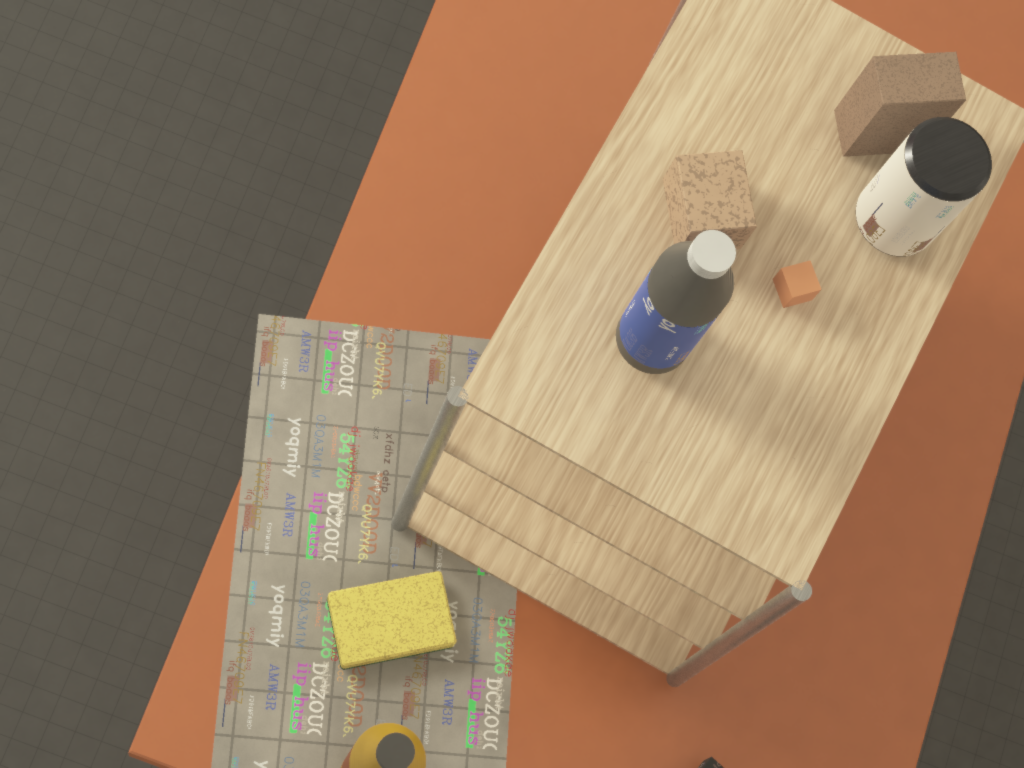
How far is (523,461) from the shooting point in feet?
5.425

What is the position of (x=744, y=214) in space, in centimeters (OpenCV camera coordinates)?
(17.3, -12.6, 154.7)

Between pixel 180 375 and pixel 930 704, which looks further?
pixel 180 375

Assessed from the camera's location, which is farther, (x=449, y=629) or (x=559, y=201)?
(x=559, y=201)

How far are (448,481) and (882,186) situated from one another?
0.462m

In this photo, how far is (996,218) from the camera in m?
2.090

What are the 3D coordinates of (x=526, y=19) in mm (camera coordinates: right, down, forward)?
(14, -363, 2074)

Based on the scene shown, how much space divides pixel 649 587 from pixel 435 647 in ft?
0.683

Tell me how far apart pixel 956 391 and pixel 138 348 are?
3.725 ft

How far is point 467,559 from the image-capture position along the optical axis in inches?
74.67

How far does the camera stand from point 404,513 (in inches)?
72.28

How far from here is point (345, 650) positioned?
1836mm

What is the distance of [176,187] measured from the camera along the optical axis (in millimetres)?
2770

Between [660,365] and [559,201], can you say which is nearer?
[660,365]

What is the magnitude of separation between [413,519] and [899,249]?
543 millimetres

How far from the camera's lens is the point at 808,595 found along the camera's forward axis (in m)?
1.518

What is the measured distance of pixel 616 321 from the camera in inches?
61.32

